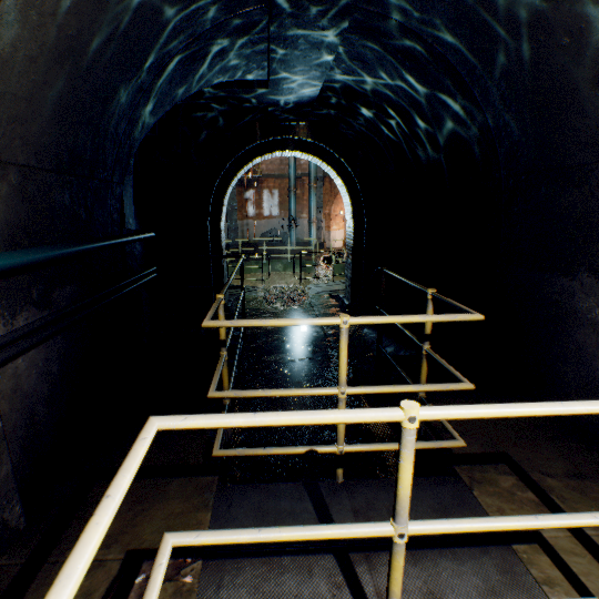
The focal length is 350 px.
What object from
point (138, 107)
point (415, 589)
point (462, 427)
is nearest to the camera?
point (415, 589)

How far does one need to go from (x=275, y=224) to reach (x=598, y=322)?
832 inches

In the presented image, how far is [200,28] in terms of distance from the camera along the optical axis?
136 inches

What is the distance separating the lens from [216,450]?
2.47m

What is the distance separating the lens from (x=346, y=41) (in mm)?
4329

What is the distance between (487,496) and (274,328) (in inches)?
270

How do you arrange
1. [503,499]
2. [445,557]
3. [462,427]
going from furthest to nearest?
[462,427], [503,499], [445,557]

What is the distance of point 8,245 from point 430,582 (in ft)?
10.8

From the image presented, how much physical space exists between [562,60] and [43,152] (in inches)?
157

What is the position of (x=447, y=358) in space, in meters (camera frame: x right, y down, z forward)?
(1.93, 0.79, 4.76)

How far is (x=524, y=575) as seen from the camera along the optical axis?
1955 millimetres

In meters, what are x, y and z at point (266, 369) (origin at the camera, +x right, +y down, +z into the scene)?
(-0.64, 1.35, 6.67)

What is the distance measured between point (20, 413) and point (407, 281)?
340 cm

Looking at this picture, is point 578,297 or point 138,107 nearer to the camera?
point 578,297

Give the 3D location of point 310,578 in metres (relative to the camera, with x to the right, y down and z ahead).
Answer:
(0.05, 1.52, 1.89)

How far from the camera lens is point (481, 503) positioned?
2415mm

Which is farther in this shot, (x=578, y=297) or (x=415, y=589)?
(x=578, y=297)

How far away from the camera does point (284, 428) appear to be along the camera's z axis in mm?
4855

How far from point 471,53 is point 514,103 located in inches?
24.5

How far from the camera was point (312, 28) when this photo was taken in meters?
3.80

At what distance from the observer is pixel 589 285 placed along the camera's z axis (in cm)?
319

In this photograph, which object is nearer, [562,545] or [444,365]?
[562,545]

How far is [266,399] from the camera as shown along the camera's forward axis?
18.4 ft
